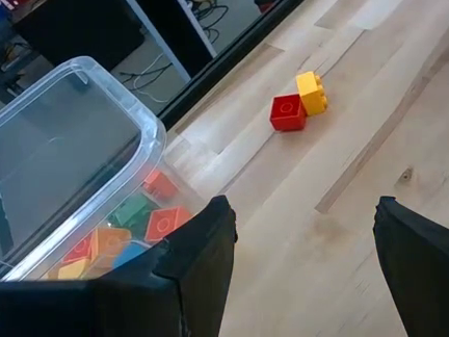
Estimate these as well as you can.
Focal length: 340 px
Input: Is the small yellow cube @ (310, 94) small enough across to fit a 4 centimeters opening?
1: No 2: Yes
Output: 2
Input: Please estimate how far the small red cube @ (288, 111) lies from the small yellow cube @ (310, 94).
1: 1 centimeter 2: 3 centimeters
Output: 2
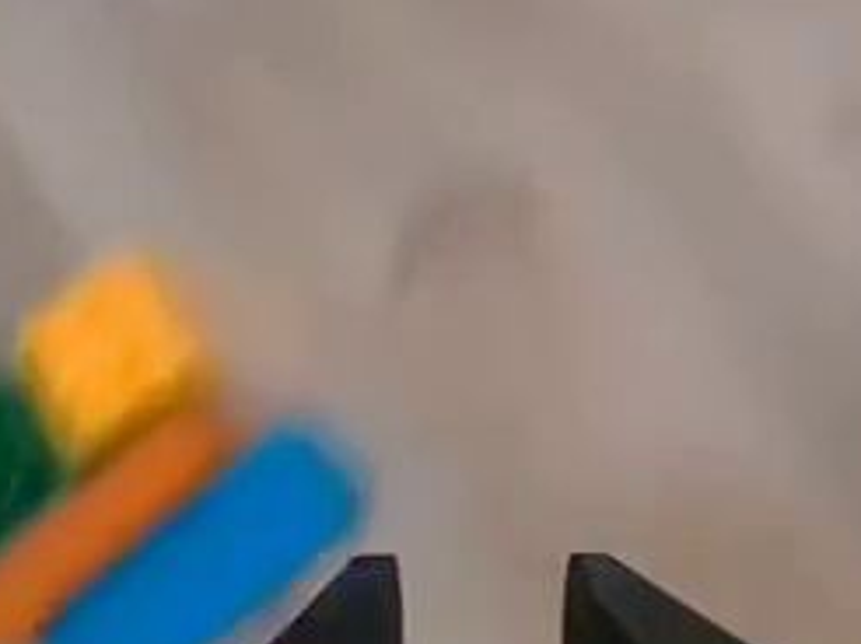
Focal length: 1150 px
Input: Please estimate how far the orange bar @ (85, 540) lies from the yellow cube @ (117, 351).
1: 10 centimeters 2: 4 centimeters 3: 6 centimeters
Output: 2
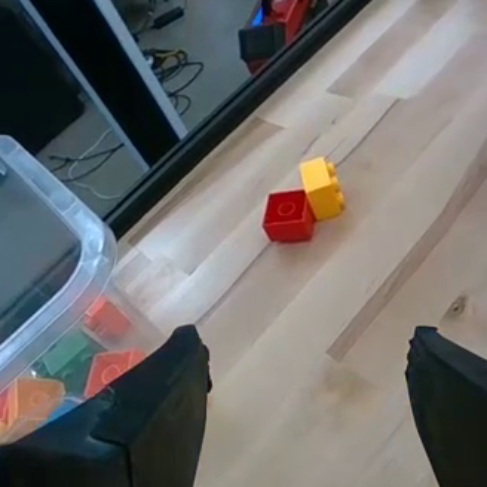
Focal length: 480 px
Input: Please estimate how far the yellow cube @ (321, 187) lies from the red cube @ (288, 216). Use centimeters.
Output: 3 centimeters.
